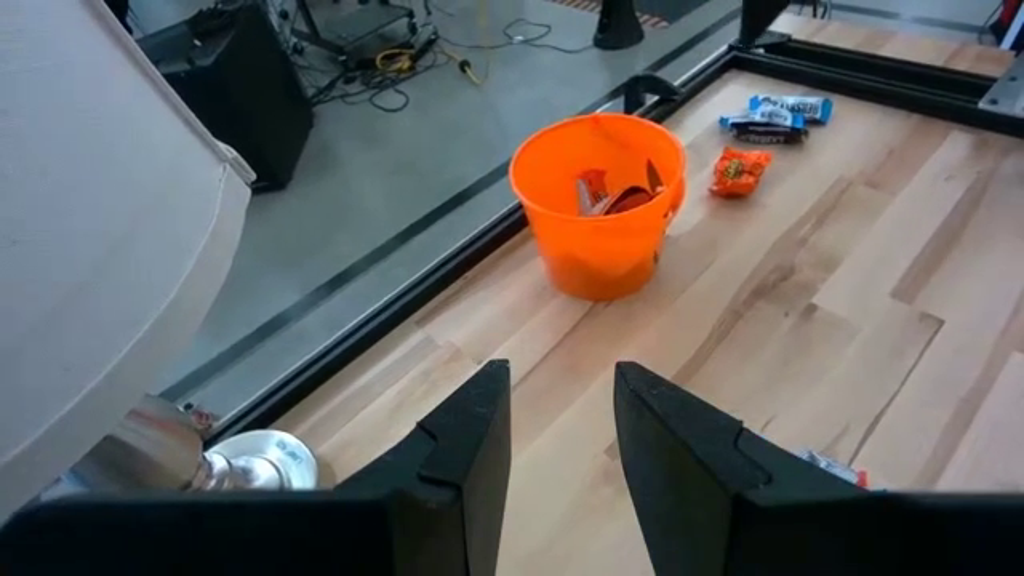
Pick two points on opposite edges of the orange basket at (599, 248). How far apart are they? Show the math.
True size: about 16.6 cm
Opposite edges: (576, 117), (646, 282)
Size in pixels = sqrt((646 - 576)^2 + (282 - 117)^2) = 179 px
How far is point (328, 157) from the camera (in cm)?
239.0
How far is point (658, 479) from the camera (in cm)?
8.1
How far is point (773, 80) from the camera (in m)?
0.672
